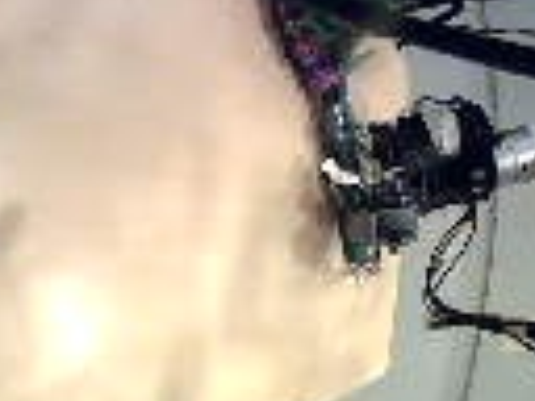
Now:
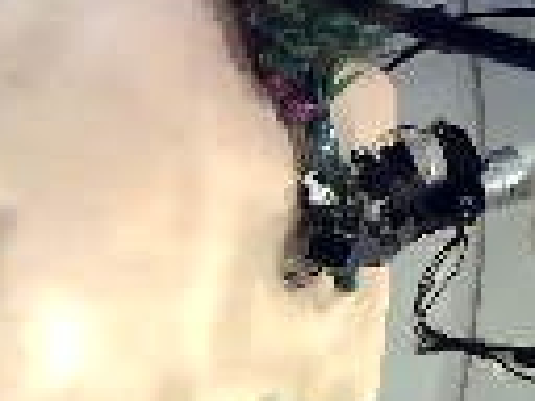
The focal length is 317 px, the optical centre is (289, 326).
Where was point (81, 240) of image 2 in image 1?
[94, 207]
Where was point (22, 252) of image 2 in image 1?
[35, 219]
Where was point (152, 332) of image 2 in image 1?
[165, 300]
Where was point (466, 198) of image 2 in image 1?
[479, 172]
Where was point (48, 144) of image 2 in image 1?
[60, 111]
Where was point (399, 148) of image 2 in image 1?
[415, 119]
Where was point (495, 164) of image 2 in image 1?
[508, 142]
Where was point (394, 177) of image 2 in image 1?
[409, 148]
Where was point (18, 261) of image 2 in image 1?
[30, 228]
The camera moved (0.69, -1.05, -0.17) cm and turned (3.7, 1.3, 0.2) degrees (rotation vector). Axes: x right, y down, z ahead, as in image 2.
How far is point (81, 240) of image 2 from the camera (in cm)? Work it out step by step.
Same point in image 1: (94, 207)
Lens distortion: too large to triangulate
Depth ≈ 21.4 cm
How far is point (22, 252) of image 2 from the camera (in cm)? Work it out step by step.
Same point in image 1: (35, 219)
Lens distortion: too large to triangulate
Depth ≈ 18.1 cm
